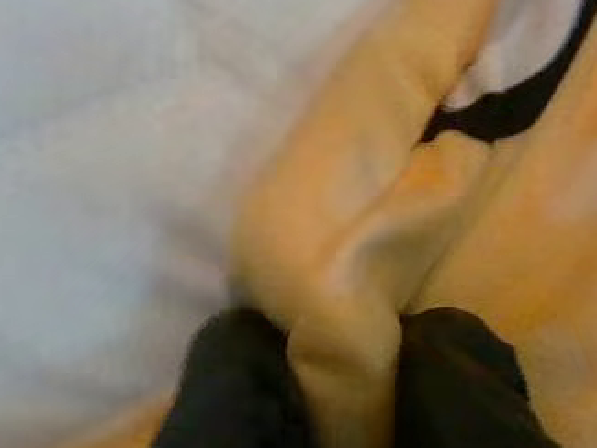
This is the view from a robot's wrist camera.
please estimate depth for the point at (x=19, y=263)
Answer in cm. Leave out the unit.
Answer:
8.8
Estimate the distance between the camera and the point at (x=371, y=261). Answer in cm. Leave out the unit.
Answer:
8.3
Give me the range from the camera to the point at (x=359, y=263). Answer in cm. Leave out the unit.
Answer:
8.2
What's the camera depth reading for the point at (x=432, y=190) in cm? Leave out the unit.
Answer:
9.0
